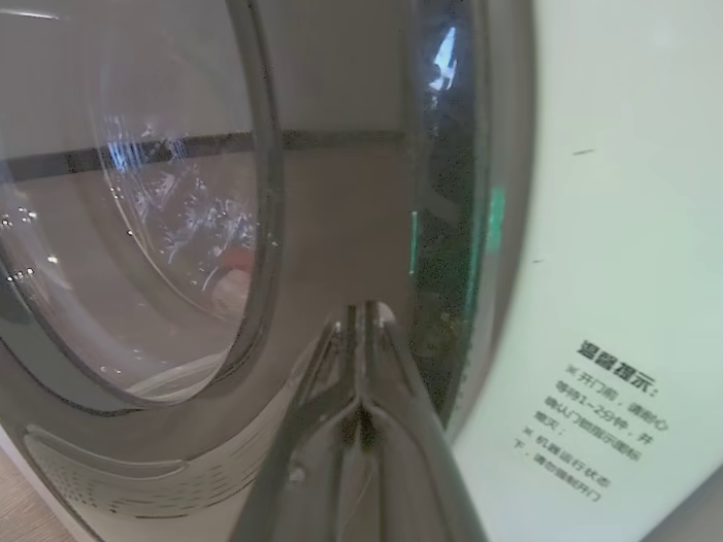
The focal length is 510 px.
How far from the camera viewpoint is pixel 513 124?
10.7 cm

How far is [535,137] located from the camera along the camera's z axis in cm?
11.0

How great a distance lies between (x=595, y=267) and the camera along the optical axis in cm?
11.9

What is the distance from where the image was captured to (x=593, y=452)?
0.137 metres

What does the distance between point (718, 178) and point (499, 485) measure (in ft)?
0.348

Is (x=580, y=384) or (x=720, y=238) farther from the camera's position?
(x=580, y=384)

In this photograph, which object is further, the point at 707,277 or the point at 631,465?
the point at 631,465

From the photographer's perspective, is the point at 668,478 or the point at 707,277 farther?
the point at 668,478

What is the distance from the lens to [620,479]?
136mm

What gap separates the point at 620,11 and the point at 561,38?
0.040 feet

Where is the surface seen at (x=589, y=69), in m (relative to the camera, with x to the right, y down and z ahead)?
(0.049, -0.043, 0.106)

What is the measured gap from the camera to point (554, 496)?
0.148 metres

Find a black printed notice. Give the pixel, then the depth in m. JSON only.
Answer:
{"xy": [603, 422], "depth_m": 0.132}

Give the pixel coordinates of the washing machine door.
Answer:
[326, 52]

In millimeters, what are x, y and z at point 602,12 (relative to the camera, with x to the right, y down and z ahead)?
(50, -54, 101)

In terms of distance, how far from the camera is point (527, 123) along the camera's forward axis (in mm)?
108

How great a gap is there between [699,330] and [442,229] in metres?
0.062

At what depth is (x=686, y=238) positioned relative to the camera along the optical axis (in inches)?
4.23
